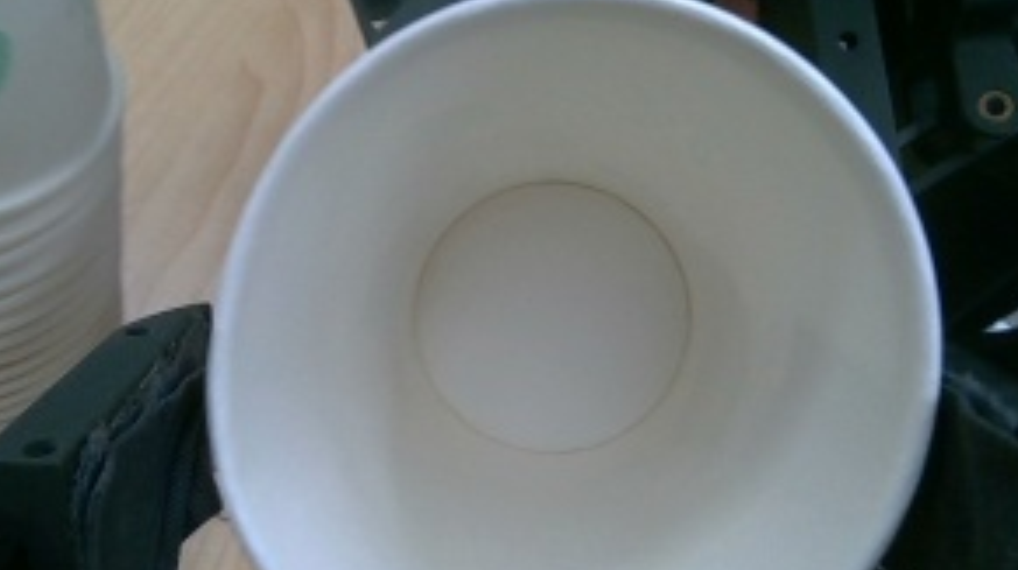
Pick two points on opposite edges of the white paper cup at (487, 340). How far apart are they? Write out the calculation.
Physical span ≈ 7.1 cm
Edge pixels: (227, 283), (923, 438)
Span in the image = √((923 - 227)² + (438 - 283)²) = 713 px
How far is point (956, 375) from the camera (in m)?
0.08
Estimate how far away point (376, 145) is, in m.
0.09
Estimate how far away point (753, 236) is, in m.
0.09
